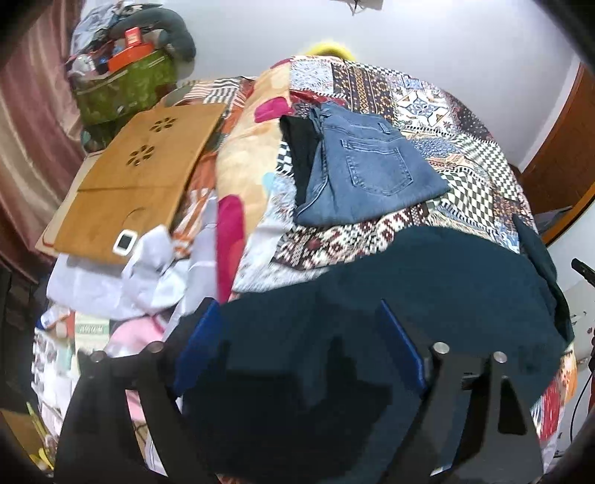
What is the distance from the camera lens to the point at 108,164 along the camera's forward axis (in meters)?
0.40

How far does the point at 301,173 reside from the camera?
40.3cm

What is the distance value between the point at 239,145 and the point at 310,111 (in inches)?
7.63

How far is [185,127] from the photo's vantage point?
1.586ft

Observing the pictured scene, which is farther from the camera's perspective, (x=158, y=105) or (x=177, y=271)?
(x=158, y=105)

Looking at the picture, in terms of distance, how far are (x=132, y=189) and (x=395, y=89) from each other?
2.502ft

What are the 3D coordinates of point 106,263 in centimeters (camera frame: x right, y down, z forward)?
(-33.5, 4.2, 29.3)

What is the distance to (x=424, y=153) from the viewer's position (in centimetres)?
41.9

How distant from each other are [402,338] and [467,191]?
1.205ft

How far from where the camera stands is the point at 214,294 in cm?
28.3

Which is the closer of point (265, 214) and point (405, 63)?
point (265, 214)

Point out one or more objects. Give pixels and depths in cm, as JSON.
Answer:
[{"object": "black garment", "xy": [301, 149], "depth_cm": 42.4}]

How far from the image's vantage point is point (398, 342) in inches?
3.17

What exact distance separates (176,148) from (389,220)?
0.46 m

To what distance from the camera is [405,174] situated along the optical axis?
355 millimetres

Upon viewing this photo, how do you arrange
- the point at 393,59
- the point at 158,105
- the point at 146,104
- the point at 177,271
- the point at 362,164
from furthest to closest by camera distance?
the point at 393,59
the point at 146,104
the point at 158,105
the point at 362,164
the point at 177,271

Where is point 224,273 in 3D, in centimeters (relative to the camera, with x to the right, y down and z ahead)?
(-9.8, 4.6, 29.1)

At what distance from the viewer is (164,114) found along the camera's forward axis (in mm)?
520
